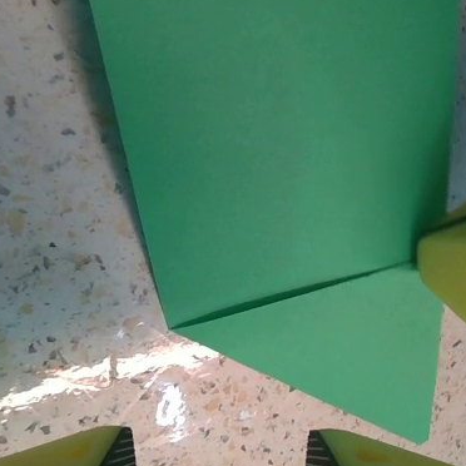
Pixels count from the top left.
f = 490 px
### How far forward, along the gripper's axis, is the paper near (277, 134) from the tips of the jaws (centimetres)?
5.7 centimetres

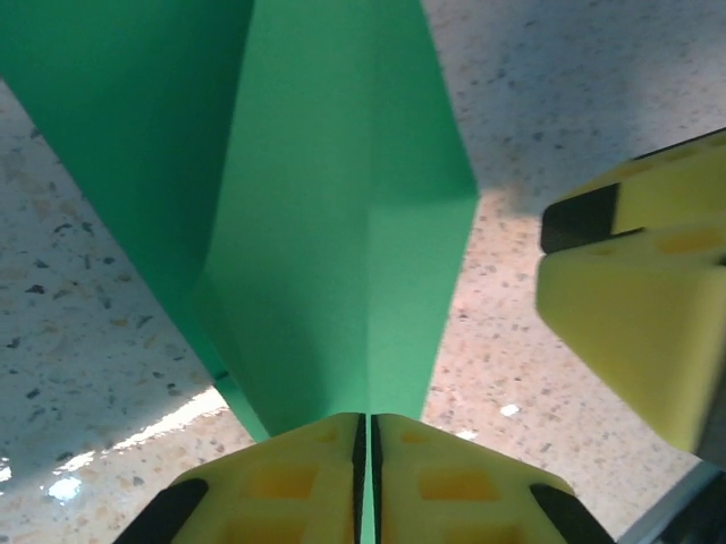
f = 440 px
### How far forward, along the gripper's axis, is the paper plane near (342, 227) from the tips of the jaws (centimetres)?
4.2 centimetres

